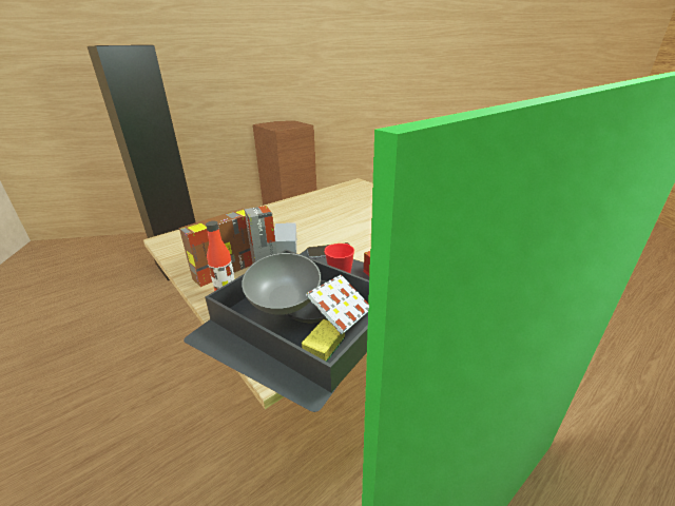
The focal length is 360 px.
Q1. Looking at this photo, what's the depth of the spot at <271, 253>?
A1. 109cm

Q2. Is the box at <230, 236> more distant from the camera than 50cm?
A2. yep

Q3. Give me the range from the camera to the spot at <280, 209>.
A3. 159cm

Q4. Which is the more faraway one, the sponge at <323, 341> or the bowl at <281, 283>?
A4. the bowl

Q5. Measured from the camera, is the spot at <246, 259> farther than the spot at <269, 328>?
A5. yep

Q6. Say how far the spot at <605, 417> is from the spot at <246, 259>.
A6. 179cm

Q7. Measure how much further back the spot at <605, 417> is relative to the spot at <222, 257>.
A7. 72cm

